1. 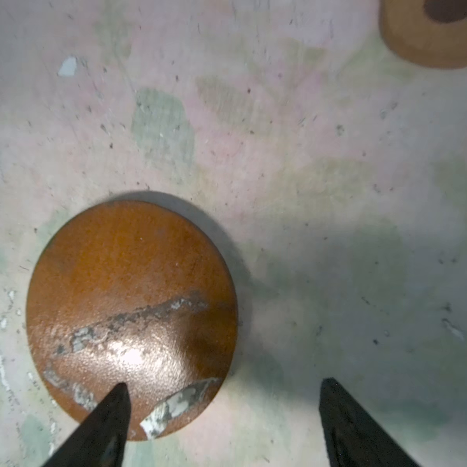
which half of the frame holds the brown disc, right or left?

left

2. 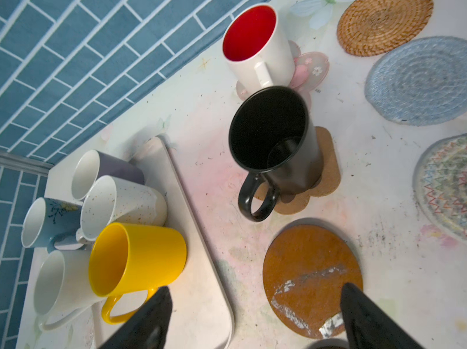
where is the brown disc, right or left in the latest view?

right

